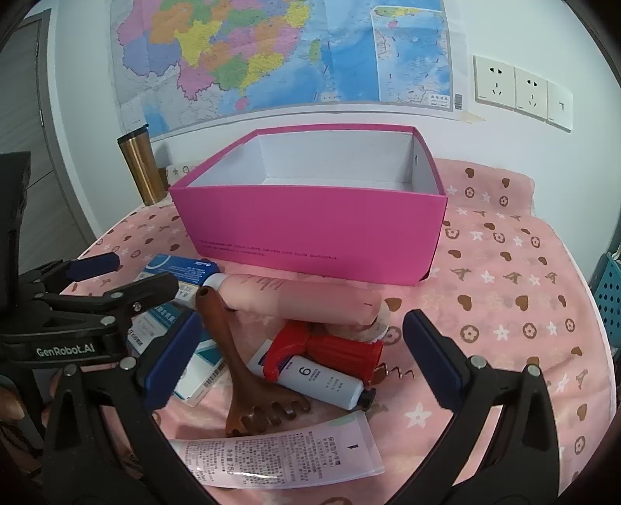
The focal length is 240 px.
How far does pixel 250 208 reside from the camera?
0.729ft

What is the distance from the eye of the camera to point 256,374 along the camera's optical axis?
6.56 inches

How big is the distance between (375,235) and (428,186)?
103mm

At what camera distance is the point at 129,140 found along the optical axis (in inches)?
15.90

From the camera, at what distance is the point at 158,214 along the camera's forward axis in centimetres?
45.1

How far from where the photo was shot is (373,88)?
33.4cm

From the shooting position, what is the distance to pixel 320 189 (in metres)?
0.19

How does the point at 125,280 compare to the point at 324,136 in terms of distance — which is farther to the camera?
the point at 324,136

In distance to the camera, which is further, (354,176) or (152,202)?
(152,202)

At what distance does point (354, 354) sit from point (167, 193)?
598 millimetres

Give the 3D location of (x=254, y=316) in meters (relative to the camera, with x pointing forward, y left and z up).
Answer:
(0.225, 0.046, -0.071)

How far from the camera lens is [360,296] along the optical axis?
0.641ft

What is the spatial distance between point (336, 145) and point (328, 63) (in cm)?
15.5

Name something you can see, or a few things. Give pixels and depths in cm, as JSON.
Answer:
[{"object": "copper tumbler", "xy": [142, 167], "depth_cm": 45.9}, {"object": "small white tube", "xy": [318, 381], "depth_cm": 14.7}, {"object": "red corkscrew", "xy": [330, 350], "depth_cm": 16.1}, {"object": "pink tube", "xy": [295, 295], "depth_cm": 19.9}, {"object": "brown wooden scraper", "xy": [248, 373], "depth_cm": 15.7}]

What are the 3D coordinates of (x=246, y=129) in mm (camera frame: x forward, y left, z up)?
(464, 117, 246)

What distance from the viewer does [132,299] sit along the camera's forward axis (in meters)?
0.10

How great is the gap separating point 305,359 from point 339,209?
12.2cm

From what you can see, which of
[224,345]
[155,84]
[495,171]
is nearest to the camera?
[224,345]
